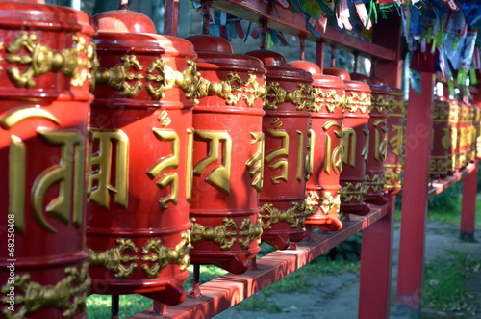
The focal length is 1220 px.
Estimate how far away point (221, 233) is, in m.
2.891
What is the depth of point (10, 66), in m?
2.070
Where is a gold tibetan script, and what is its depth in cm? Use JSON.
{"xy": [166, 162], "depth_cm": 252.0}
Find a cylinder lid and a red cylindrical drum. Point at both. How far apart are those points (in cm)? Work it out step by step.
Cylinder lid: at (123, 21), depth: about 250.1 cm
Red cylindrical drum: at (141, 160), depth: about 249.4 cm
Offset across the image: about 28.7 cm
Depth offset = 250.1 - 249.4 = 0.7 cm
Straight-line distance = sqrt(offset across the image^2 + depth offset^2) = sqrt(28.7^2 + 0.7^2) = 28.7 cm
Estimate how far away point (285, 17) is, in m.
3.620
